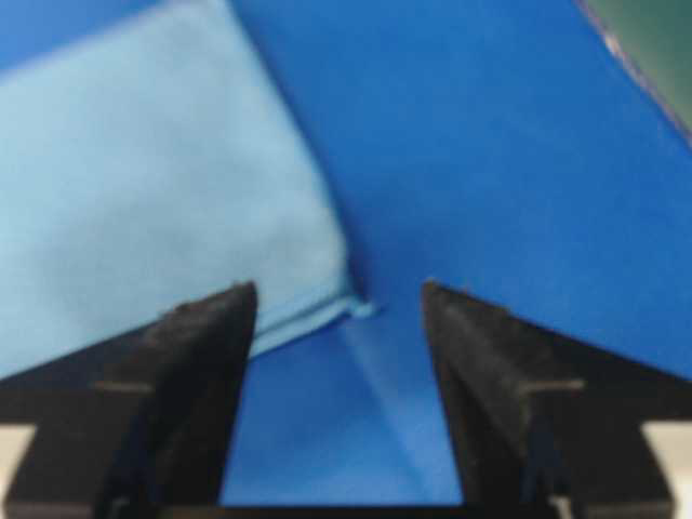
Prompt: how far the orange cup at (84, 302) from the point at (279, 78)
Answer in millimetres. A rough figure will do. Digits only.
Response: orange cup not found

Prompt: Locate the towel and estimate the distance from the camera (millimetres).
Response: (142, 195), 285 mm

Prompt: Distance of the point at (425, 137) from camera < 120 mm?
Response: no

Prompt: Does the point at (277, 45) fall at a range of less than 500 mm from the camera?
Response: yes

